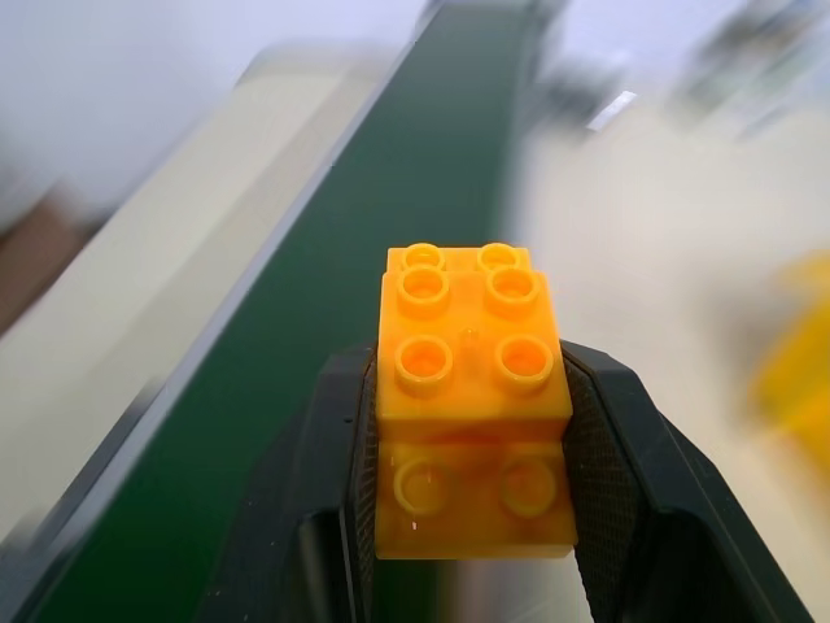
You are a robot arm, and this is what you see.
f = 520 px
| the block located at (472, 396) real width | 30 millimeters |
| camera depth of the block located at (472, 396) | 82 millimeters |
